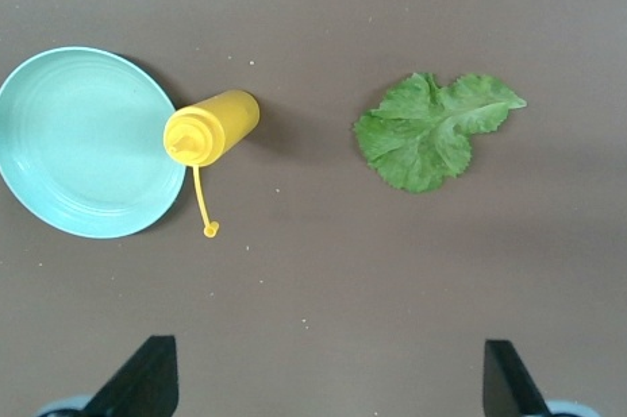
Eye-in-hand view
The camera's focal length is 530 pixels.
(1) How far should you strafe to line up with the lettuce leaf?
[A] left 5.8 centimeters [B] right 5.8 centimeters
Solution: [B]
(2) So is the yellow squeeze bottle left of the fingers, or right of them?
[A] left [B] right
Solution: [A]
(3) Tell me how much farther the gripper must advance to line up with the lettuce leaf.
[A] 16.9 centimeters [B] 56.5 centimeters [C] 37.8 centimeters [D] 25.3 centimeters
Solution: [C]
